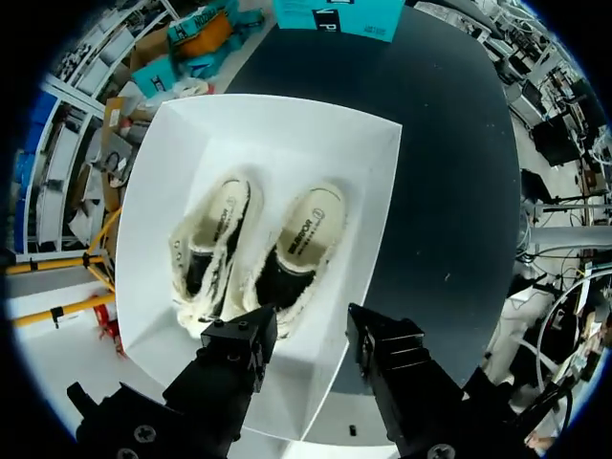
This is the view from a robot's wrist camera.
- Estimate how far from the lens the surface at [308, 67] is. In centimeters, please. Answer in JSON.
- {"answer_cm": 30.2}
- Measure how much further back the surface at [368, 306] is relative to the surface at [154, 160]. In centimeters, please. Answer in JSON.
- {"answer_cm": 8.9}
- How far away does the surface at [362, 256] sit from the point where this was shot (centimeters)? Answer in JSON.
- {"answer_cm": 20.3}
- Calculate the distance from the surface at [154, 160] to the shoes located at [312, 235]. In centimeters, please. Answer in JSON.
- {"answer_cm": 24.7}
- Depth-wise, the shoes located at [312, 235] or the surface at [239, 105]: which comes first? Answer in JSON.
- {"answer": "surface at [239, 105]"}
